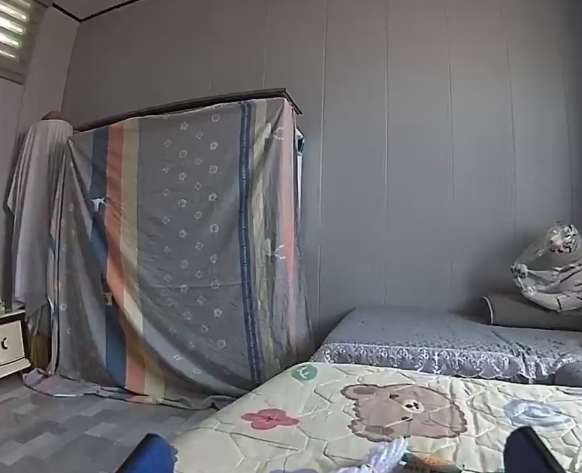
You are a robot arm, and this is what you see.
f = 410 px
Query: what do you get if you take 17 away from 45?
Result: 45 minus 17 is 28.
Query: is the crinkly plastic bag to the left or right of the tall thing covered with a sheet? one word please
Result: right
Query: From where this photo was taken, how far away is the cartoon bear quilt @ [404, 401], in metres? Just the number.
Result: 0.62
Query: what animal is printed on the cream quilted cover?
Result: a brown cartoon bear
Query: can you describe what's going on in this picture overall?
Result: it's a room with grey panelled walls and a grey patterned floor. a tall piece of furniture is covered with a striped sheet, and a cream quilted cover with cartoon designs is in the foreground. behind it there's a low grey surface with a lacy-looking edge and a plastic bag at the right.
Query: Now determine: point [74, 405] or point [377, 435], which is farther from the camera?
Result: point [74, 405]
